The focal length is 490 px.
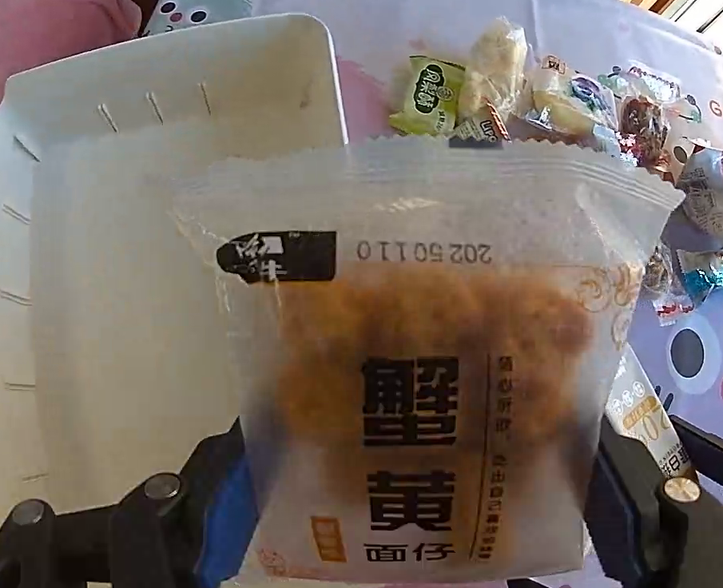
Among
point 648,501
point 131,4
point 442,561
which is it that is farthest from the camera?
point 131,4

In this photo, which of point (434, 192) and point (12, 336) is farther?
point (12, 336)

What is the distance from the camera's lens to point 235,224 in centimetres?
8.7

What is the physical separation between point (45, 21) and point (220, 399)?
1.838 feet

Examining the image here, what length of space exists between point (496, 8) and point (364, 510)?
1.449 feet

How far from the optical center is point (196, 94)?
311mm

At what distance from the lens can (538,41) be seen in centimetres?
38.2

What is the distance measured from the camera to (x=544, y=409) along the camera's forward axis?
0.267ft

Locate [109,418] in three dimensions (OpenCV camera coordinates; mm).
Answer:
(-168, 83, 289)

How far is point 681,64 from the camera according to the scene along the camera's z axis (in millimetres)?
404

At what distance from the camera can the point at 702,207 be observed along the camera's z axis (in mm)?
331

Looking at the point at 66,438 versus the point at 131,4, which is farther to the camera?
the point at 131,4

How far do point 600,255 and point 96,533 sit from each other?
0.103 m

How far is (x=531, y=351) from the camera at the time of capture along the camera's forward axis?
80 mm

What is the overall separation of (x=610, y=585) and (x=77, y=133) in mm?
530

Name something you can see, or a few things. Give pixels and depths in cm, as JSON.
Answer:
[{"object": "frosted snack bag", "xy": [427, 365], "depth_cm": 8.2}]

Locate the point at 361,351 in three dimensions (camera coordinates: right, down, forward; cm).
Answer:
(0.0, 1.0, 8.3)

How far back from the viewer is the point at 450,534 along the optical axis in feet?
0.292
